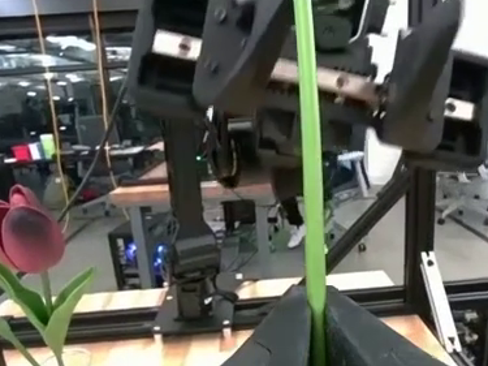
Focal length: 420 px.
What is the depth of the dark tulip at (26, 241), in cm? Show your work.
True size ≈ 4.1 cm
Opposite edges: (6, 202), (42, 271)
Size in the image = sqrt((42 - 6)^2 + (271 - 202)^2) = 78 px
Distance = focal length * true size / size in the image = 420 * 4.1 / 78 = 22.1 cm
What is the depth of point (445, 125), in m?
0.23
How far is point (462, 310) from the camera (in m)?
0.70
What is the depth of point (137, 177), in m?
2.16
